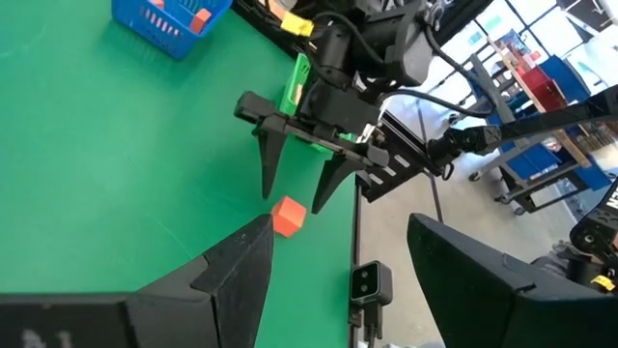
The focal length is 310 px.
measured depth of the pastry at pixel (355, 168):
No pastry in view
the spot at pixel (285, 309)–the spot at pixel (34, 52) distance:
13.6 inches
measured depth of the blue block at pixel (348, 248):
Not found
